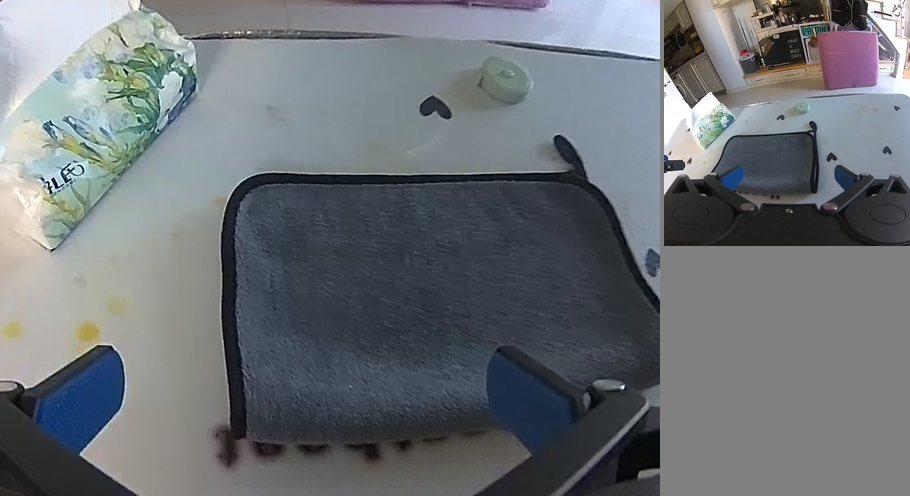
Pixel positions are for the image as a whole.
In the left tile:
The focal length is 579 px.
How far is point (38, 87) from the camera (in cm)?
32.4
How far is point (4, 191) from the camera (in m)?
0.32
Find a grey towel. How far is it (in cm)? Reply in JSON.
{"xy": [431, 296], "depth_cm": 35.6}
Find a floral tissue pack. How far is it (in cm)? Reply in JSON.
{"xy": [81, 134], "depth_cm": 33.7}
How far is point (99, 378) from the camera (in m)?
0.13
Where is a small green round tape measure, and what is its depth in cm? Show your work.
Position in the image: (505, 80)
Edge pixels: (481, 63), (526, 97)
Size in the image = √((526 − 481)² + (97 − 63)²) = 56 px
Real size ≈ 4.9 cm
Depth = focal length × real size / size in the image = 579 × 4.9 / 56 = 50.7 cm
